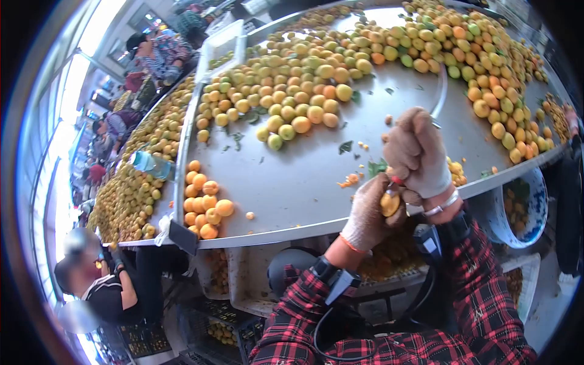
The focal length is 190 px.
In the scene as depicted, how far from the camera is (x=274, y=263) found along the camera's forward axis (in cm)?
38.9

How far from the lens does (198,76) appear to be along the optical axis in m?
0.740

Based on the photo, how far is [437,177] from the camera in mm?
194

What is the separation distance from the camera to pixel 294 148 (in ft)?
1.726

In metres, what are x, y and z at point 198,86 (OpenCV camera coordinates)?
(-0.585, -0.531, 0.763)

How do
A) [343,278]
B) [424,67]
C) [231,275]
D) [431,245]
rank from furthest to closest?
[231,275], [424,67], [343,278], [431,245]

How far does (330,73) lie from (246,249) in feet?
3.058

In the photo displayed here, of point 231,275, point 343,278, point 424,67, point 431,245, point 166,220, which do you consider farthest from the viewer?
point 231,275

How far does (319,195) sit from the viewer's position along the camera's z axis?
0.457m

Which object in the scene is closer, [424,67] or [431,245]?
[431,245]

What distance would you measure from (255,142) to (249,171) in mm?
98

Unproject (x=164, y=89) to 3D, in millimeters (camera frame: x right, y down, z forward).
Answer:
(-1122, -754, 978)

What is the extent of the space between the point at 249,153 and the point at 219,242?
0.952 feet

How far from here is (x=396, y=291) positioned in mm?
659

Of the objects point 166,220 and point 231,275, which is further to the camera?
point 231,275

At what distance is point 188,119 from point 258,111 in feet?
1.256

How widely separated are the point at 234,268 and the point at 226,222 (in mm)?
428

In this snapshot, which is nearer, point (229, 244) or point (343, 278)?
point (343, 278)

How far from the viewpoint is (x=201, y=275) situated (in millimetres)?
940

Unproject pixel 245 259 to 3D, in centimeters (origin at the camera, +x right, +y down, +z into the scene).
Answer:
(-35.2, 40.4, 94.3)

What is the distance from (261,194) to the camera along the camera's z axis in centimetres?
51.7

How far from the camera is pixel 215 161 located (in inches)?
24.36

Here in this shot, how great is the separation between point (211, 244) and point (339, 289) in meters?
0.407
